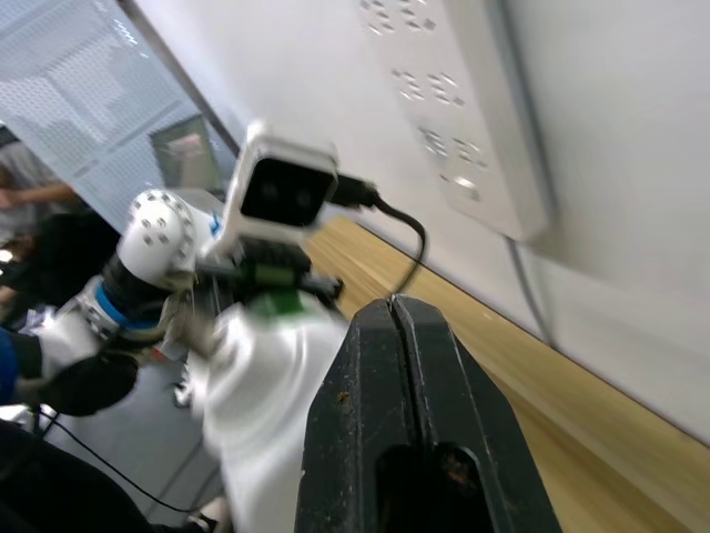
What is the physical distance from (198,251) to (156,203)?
0.139ft

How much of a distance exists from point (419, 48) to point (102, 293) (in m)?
0.279

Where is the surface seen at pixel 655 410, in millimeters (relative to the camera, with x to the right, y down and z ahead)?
(238, 116, 338)

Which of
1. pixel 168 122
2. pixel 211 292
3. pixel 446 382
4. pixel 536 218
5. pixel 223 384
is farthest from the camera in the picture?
pixel 168 122

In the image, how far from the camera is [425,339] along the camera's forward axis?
75 mm

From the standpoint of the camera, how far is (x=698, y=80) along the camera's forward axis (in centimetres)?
15.6

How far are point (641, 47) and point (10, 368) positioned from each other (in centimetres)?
41.4

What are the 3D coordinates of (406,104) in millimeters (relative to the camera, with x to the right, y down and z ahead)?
(32, -98, 267)

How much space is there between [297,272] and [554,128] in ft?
0.507

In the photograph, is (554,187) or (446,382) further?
(554,187)

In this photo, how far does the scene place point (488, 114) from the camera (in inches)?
8.45

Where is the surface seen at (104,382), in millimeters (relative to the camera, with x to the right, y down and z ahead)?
(-199, 94, 339)

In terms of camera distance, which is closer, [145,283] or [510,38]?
[510,38]

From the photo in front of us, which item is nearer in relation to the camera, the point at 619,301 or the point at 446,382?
the point at 446,382

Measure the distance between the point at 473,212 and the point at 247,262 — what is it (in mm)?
163

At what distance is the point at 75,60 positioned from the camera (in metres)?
1.191

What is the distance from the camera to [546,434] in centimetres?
35.3

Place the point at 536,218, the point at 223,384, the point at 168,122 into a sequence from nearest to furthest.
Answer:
the point at 223,384 → the point at 536,218 → the point at 168,122

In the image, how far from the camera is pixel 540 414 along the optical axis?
1.197 ft

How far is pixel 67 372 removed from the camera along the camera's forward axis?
1.067ft

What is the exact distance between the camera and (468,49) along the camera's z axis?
19.4 cm

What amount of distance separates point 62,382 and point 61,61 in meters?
1.223

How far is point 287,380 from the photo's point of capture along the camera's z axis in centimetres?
12.6
